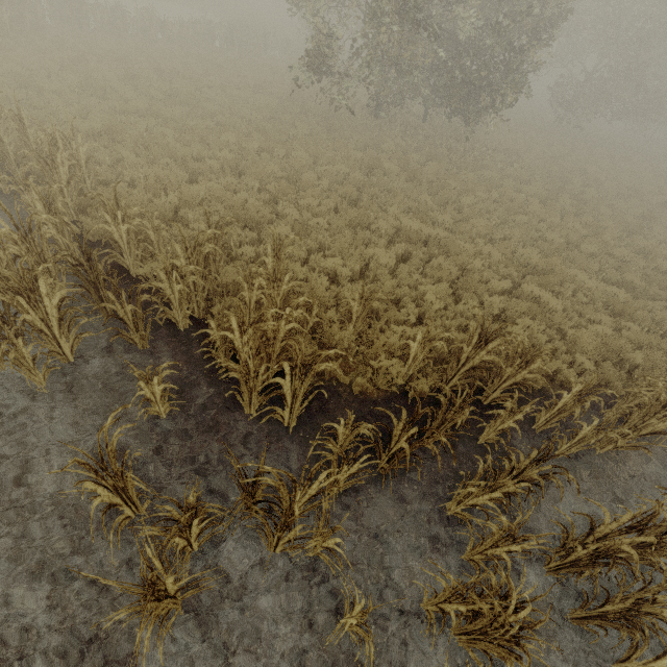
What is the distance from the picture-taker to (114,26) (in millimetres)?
22312

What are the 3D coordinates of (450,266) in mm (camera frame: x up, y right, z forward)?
(1784, 3112, 8852)

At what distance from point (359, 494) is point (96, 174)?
10356 millimetres

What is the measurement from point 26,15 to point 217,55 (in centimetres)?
1042

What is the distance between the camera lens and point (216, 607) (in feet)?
12.1

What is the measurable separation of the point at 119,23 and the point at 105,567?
31363 mm

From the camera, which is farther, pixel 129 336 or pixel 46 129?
pixel 46 129

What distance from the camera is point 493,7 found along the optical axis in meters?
15.7

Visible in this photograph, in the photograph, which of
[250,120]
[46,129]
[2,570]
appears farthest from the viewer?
[250,120]

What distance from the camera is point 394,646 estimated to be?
376cm

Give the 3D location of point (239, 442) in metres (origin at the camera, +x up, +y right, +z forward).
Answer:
(-1.63, -1.41, 4.99)

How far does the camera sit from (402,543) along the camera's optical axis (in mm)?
4484

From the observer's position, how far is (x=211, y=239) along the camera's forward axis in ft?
21.5

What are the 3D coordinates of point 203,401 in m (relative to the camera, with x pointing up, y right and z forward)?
(-1.09, -2.07, 5.33)

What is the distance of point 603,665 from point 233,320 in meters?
6.24

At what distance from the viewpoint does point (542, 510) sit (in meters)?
5.19

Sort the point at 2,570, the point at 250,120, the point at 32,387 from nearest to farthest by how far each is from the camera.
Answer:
the point at 2,570 < the point at 32,387 < the point at 250,120

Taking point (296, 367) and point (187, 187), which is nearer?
point (296, 367)

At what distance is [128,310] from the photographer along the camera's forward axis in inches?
194

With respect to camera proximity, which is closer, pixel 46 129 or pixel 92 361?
pixel 92 361

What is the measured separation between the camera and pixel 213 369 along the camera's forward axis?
18.9 ft

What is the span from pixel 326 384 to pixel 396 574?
2.94 m

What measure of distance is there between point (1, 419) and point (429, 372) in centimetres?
671
